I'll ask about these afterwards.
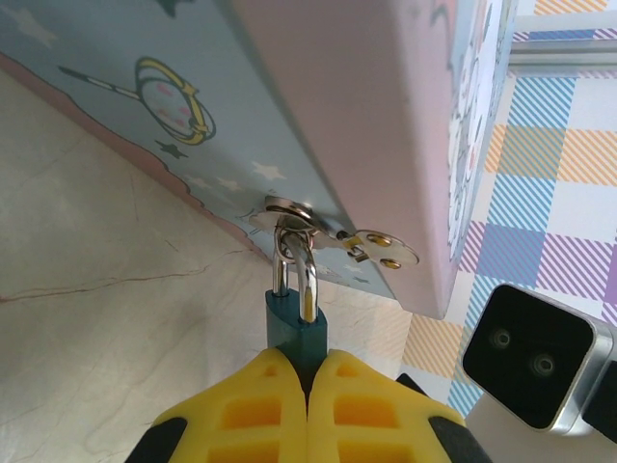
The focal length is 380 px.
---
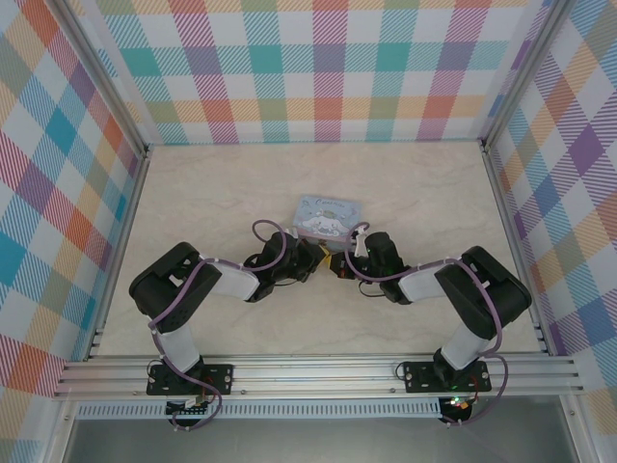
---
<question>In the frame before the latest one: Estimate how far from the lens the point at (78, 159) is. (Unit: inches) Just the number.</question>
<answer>3.3</answer>
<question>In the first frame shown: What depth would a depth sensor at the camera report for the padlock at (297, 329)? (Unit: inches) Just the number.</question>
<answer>3.3</answer>
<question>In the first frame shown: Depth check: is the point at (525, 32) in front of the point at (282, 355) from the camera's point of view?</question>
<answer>No.</answer>
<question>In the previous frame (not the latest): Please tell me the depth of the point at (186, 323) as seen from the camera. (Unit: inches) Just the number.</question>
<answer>4.9</answer>
